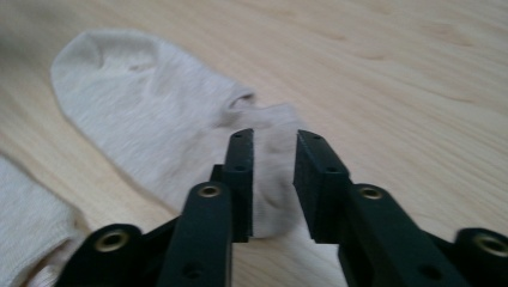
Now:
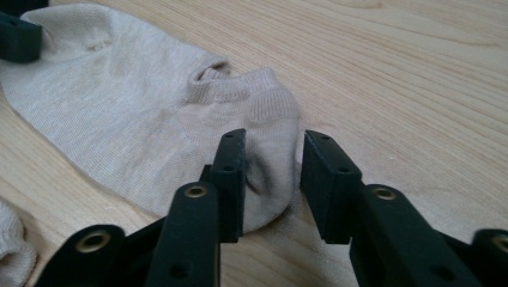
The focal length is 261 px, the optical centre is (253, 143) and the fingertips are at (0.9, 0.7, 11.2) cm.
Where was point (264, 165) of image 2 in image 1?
[283, 185]
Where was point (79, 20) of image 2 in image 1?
[128, 44]
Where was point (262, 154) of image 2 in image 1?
[283, 176]
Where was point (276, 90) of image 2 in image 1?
[294, 123]
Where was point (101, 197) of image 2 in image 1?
[141, 199]
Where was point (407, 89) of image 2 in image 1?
[400, 131]
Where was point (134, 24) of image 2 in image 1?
[177, 54]
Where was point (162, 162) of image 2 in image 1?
[196, 173]
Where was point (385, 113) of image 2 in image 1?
[380, 149]
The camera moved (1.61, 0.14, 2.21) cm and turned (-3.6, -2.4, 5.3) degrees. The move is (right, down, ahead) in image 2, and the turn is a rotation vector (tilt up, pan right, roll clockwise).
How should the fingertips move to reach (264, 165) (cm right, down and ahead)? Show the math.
In image 1: (283, 185)
Lens distortion: small
Without the rotation = (283, 185) rotated by (3.6, 2.4, -5.3) degrees = (297, 165)
Parallax in x = 297 - 264 = 33 px
Pixels from centre = 297 - 253 = 44 px
Depth = (focal length * move right - pixels from centre * move ahead) / parallax = (261 * 1.61 - 44 * 2.21) / 33 = (420.21 - 97.24) / 33 = 322.97 / 33 = 9.8 cm
Right of the camera = (x - centre x) * depth / focal length = (264 - 253) * 9.8 / 261 = 0.4 cm
Down from the camera = (y - centre y) * depth / focal length = (165 - 143) * 9.8 / 261 = 0.8 cm
From the fingertips = (right, down, depth) - fingertips = (0.4, 0.8, 9.8) - (0.9, 0.7, 11.2) = (-0.5, 0.1, -1.4) cm
Between the fingers? yes
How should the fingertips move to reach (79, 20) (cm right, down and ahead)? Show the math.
In image 1: (128, 44)
Lens distortion: small
Without the rotation = (128, 44) rotated by (3.6, 2.4, -5.3) degrees = (129, 39)
Parallax in x = 129 - 79 = 50 px
Pixels from centre = 129 - 253 = -124 px
Depth = (focal length * move right - pixels from centre * move ahead) / parallax = (261 * 1.61 - (-124) * 2.21) / 50 = (420.21 - (-274.04)) / 50 = 694.25 / 50 = 13.9 cm
Right of the camera = (x - centre x) * depth / focal length = (79 - 253) * 13.9 / 261 = -9.3 cm
Down from the camera = (y - centre y) * depth / focal length = (20 - 143) * 13.9 / 261 = -6.6 cm
From the fingertips = (right, down, depth) - fingertips = (-9.3, -6.6, 13.9) - (0.9, 0.7, 11.2) = (-10.2, -7.3, 2.7) cm
Between the fingers? no
